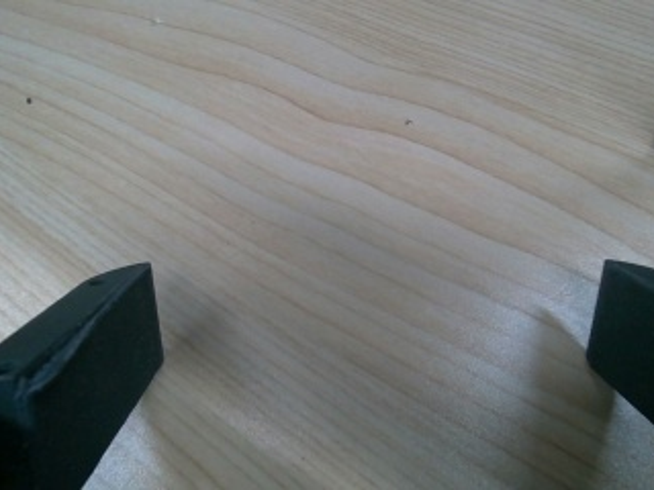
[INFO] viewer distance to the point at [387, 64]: 15.9cm
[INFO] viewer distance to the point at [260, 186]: 13.5cm
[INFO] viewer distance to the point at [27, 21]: 17.4cm
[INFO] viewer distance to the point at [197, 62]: 16.1cm
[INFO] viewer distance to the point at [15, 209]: 13.3cm
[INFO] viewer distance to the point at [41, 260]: 12.5cm
